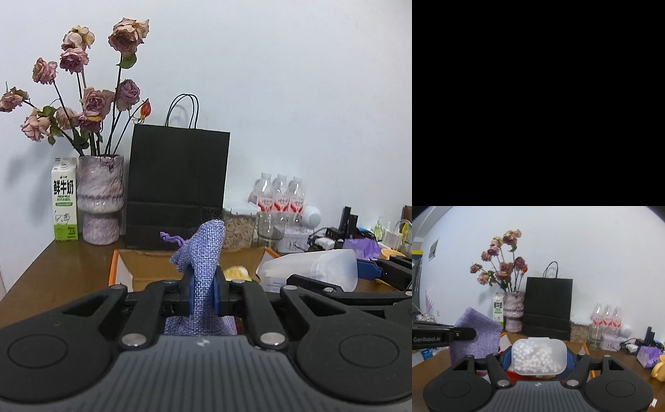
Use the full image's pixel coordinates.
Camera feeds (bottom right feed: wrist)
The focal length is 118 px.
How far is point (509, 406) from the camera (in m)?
0.04
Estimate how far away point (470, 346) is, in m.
0.16
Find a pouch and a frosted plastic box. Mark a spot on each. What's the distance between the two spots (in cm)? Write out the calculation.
Pouch: at (478, 334), depth ≈ 17.7 cm
Frosted plastic box: at (539, 356), depth ≈ 11.2 cm
Difference in the image plane ≈ 10.2 cm
Depth difference = 17.7 - 11.2 = 6.5 cm
Straight-line distance = √(difference in the image plane² + depth difference²) = √(10.2² + 6.5²) = 12.1 cm
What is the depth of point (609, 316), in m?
0.57
